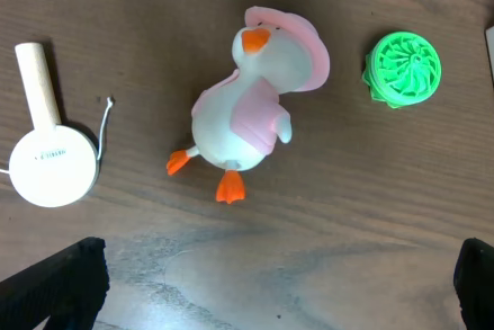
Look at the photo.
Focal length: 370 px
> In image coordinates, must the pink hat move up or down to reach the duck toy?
Down.
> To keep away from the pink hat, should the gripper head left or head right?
Right.
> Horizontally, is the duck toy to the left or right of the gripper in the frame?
Left.
